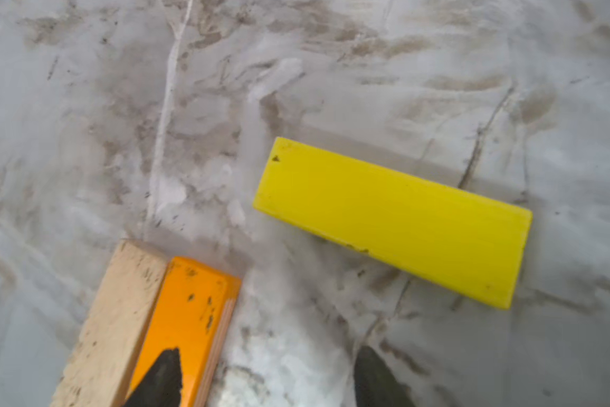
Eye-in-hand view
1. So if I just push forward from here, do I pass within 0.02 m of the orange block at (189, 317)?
no
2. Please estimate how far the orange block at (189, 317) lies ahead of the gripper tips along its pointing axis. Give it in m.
0.036 m
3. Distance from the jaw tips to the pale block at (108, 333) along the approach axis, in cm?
4.1 cm
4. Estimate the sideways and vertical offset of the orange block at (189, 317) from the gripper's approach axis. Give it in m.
0.031 m left; 0.023 m down
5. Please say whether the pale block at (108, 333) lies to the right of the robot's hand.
no
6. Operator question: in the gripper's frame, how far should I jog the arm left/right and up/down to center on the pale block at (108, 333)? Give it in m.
0.068 m left; 0.038 m down
